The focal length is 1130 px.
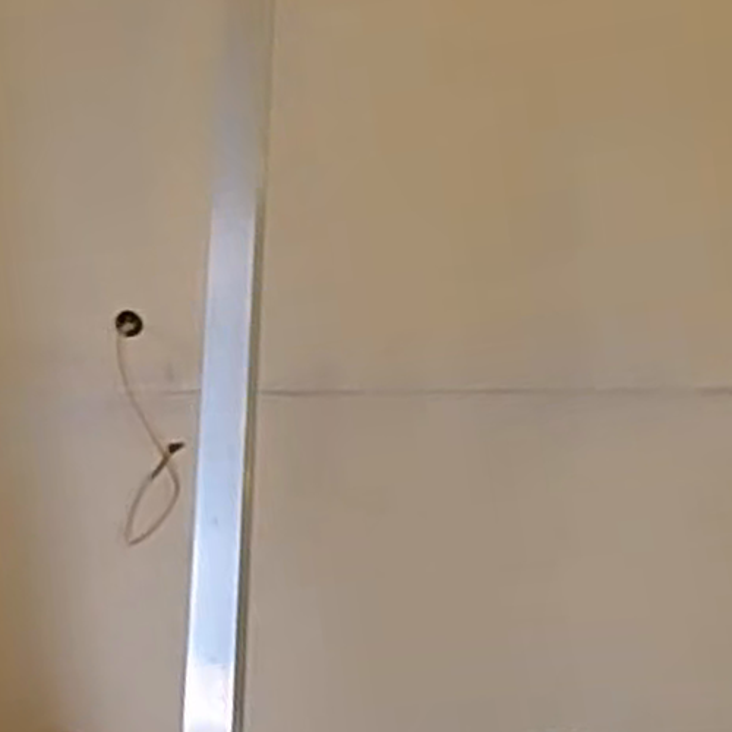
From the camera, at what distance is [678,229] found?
68.46 inches

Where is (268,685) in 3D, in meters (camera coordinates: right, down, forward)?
(-0.140, 0.447, 1.609)

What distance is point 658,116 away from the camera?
1627 millimetres

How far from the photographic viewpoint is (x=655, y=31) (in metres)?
1.531

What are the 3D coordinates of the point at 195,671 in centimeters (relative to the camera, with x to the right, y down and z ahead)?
(-6.3, 11.1, 41.6)

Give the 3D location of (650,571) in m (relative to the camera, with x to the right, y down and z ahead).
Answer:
(0.503, 0.364, 2.094)

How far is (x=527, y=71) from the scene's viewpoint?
154.6 centimetres

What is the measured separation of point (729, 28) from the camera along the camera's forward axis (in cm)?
153.6

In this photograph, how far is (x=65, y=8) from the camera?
1.484 metres

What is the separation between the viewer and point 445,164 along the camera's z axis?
5.181ft

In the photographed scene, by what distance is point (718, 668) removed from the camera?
7.334 ft

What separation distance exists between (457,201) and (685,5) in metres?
0.393

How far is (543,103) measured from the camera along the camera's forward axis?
61.83 inches
